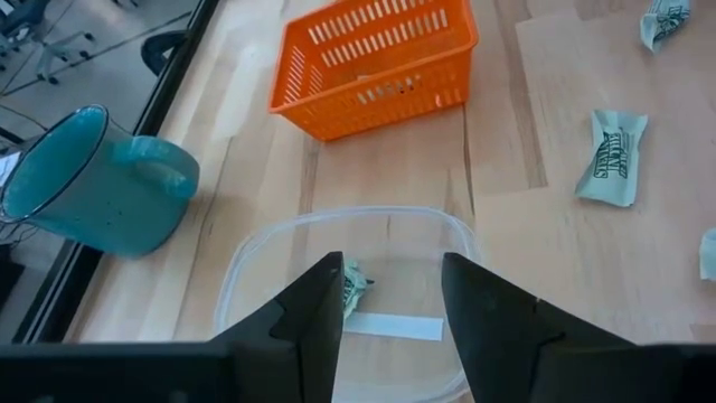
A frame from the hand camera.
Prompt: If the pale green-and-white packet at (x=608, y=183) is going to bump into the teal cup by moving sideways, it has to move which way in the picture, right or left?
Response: left

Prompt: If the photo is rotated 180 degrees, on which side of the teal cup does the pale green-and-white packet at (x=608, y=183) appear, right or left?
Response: left

